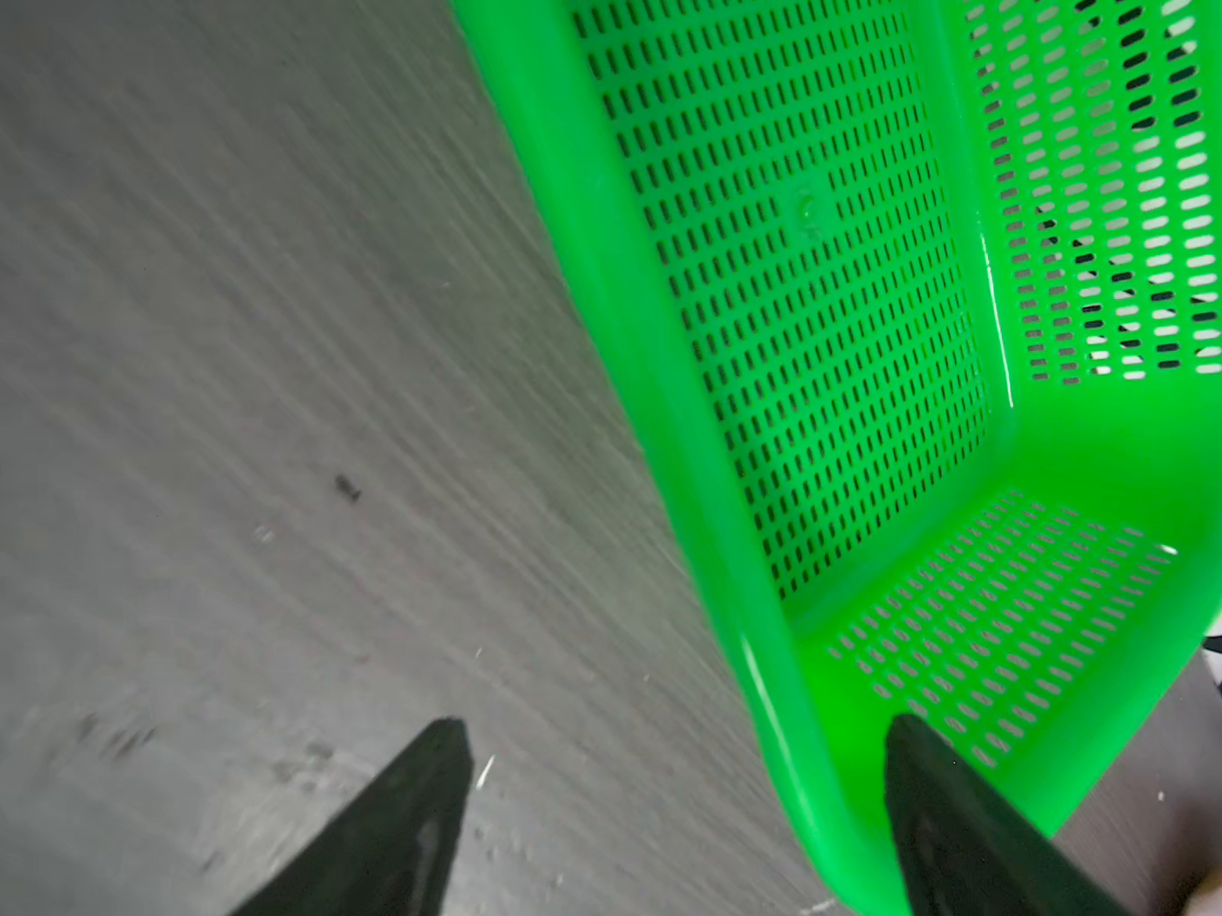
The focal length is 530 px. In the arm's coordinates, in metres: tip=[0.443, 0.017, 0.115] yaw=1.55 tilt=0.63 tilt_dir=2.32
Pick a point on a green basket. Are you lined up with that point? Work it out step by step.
Green basket: at (918, 229)
Spot straight below the gripper: (530, 593)
Offset right in the image ≈ 0.178 m
Offset up in the image ≈ 0.141 m
Image right, in the arm's axes = (cos(yaw), sin(yaw)) = (cos(1.55), sin(1.55)) = (0.021, 1.000)
Image up, in the arm's axes = (-sin(yaw), cos(yaw)) = (-1.000, 0.021)
Move = offset right × image right + offset up × image up = 0.178 × (0.021, 1.000) + 0.141 × (-1.000, 0.021) = (-0.137, 0.181) m
Target = tip + move = (0.443, 0.017) + (-0.137, 0.181) = (0.306, 0.198) m
Length of the move = √((-0.137)² + 0.181²) = 0.227 m
Lined up (within 0.02 m)? 0.227 ≥ 0.02, so no
